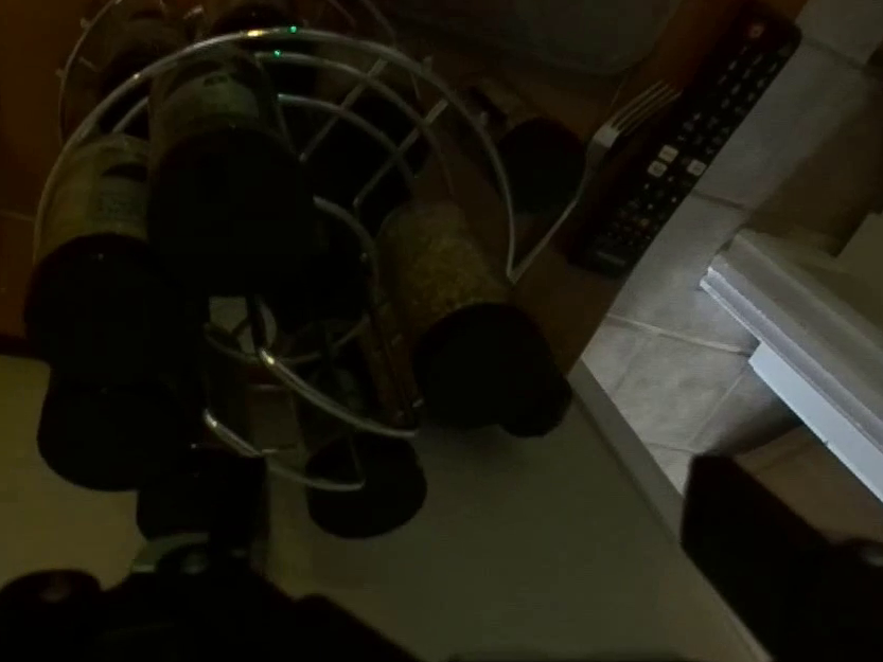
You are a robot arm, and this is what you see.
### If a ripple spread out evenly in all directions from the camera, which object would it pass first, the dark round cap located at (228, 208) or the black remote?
the dark round cap

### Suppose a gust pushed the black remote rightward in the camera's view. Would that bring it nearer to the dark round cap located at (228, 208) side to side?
no

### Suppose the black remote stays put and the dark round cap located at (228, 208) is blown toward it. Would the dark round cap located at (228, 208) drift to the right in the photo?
yes

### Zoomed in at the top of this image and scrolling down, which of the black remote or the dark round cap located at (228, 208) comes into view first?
the black remote

